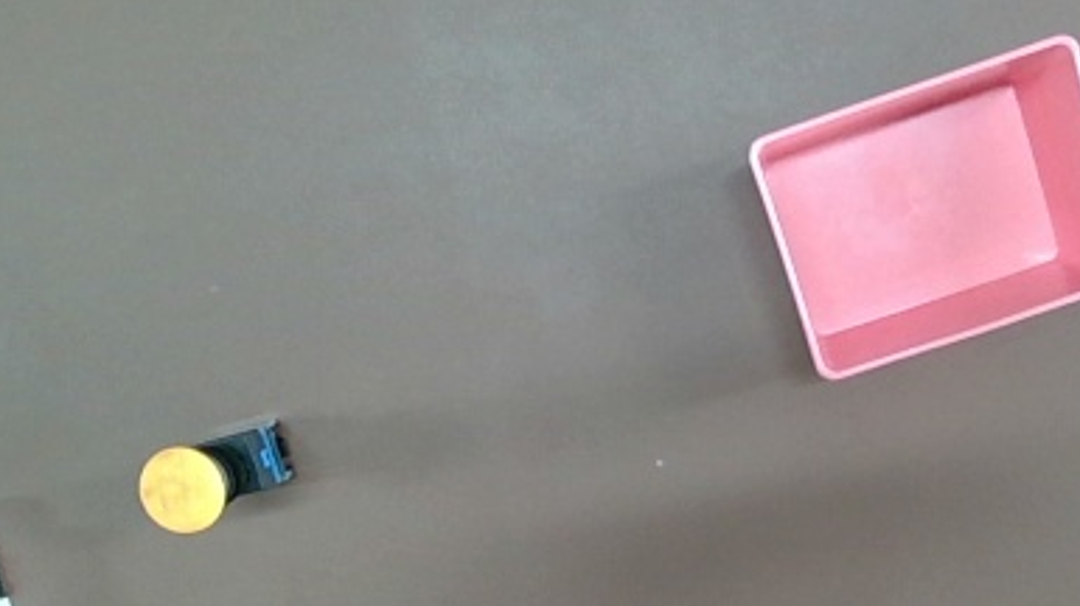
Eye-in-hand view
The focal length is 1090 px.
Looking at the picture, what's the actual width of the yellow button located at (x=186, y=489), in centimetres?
3.9 cm

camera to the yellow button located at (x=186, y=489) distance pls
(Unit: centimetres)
47.5 cm

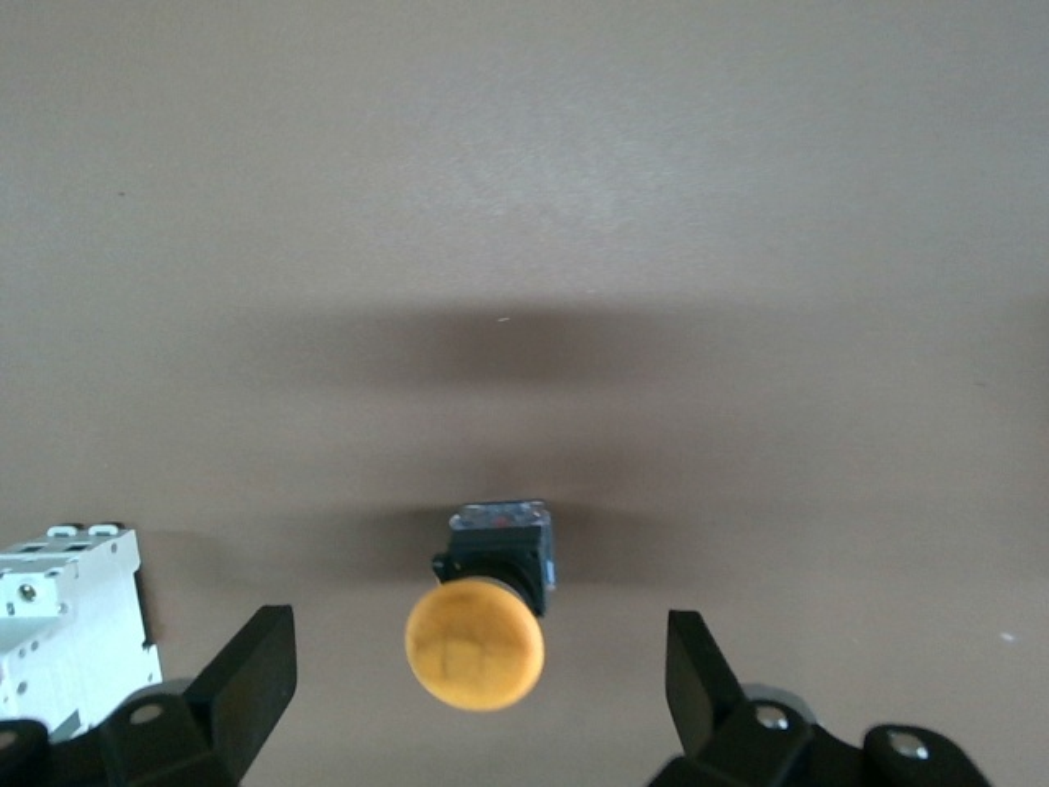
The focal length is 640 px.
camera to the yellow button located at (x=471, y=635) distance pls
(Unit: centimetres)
17.2 cm

